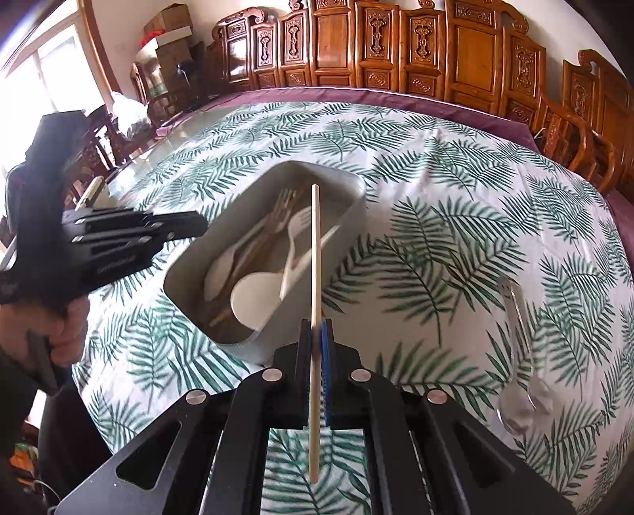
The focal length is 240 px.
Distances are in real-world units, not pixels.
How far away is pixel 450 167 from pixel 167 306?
0.440 meters

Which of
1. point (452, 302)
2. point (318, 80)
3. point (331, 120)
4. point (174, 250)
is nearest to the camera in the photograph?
point (452, 302)

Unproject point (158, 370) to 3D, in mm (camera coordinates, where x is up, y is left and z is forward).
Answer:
(-108, 164, 201)

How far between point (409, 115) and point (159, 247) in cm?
54.1

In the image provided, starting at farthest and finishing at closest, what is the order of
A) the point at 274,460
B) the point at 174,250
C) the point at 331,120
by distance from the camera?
the point at 331,120
the point at 174,250
the point at 274,460

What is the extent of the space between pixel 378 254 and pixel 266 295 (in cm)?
12.0

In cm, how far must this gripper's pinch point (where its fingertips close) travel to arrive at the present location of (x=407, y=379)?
10.0

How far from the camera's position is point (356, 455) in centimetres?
14.3

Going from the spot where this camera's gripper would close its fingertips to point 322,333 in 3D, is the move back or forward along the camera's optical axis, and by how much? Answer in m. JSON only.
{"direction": "back", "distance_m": 0.019}

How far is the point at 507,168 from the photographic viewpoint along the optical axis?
1.009 ft

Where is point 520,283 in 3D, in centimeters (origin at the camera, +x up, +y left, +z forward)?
(-1.7, -22.4, 19.6)

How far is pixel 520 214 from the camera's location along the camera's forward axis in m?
0.248

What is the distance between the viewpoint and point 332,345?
0.099 m

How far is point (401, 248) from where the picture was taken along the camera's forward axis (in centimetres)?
24.5

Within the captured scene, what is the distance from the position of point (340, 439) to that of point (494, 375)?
0.142 metres

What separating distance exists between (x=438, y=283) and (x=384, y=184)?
0.159 metres

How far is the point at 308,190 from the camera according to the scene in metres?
0.290

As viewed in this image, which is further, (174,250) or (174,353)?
(174,250)

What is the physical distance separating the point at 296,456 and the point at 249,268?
0.188 m

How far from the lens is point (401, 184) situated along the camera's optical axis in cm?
30.4

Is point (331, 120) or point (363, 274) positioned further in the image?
point (331, 120)

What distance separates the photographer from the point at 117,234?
0.379 feet

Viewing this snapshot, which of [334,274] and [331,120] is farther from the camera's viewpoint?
[331,120]

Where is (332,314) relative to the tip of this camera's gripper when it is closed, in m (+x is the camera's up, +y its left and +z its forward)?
(-0.006, -0.014, 0.086)

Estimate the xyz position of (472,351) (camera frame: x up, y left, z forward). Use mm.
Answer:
(-74, -137, 172)

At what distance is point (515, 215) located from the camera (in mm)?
248

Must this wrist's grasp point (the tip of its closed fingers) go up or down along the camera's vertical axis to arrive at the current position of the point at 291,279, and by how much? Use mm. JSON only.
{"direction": "up", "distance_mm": 25}
